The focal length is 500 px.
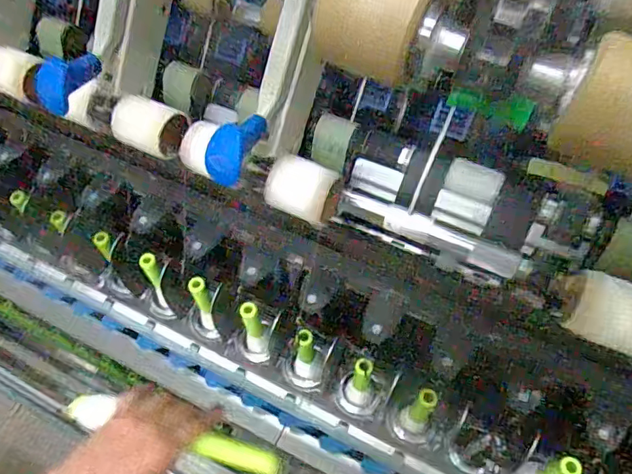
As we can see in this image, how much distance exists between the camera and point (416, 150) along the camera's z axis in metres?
0.38

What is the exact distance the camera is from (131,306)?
676mm

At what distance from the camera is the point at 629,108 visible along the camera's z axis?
0.11m

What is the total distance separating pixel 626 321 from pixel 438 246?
140mm

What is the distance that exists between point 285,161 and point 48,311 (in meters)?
0.88

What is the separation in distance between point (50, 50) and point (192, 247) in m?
0.23

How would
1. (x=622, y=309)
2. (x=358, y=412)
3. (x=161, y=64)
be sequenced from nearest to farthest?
(x=622, y=309)
(x=161, y=64)
(x=358, y=412)

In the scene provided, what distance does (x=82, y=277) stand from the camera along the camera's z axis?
69.3cm

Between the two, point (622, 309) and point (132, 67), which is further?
point (132, 67)

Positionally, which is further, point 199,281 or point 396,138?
point 199,281

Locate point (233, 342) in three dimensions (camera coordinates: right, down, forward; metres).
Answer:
(-0.104, 0.133, 0.629)

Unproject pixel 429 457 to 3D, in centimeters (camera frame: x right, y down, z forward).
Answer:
(12.9, 24.9, 56.4)

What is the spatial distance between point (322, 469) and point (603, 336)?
2.003ft

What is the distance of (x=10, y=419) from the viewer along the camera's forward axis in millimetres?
1290

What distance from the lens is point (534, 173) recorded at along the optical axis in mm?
350

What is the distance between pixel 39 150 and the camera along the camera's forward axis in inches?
22.39

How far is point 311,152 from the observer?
1.259 feet

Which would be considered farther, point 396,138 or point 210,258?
point 210,258

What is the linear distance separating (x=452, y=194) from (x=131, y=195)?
0.36 metres

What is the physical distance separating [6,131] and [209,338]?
34.1 centimetres

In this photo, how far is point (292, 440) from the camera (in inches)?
31.78

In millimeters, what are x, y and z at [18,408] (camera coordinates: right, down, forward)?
(-773, 445, 1298)

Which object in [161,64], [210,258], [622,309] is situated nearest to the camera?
[622,309]
